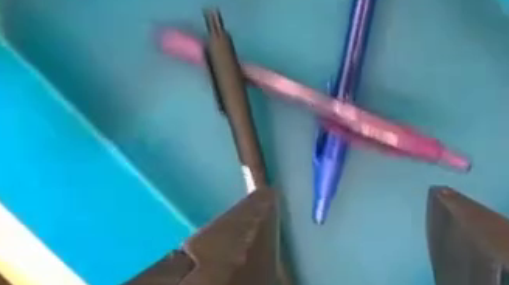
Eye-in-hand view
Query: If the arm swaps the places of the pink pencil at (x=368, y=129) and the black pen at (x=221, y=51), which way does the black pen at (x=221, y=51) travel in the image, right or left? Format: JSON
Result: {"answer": "right"}
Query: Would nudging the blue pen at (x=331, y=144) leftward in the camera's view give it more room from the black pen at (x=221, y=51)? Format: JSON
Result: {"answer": "no"}
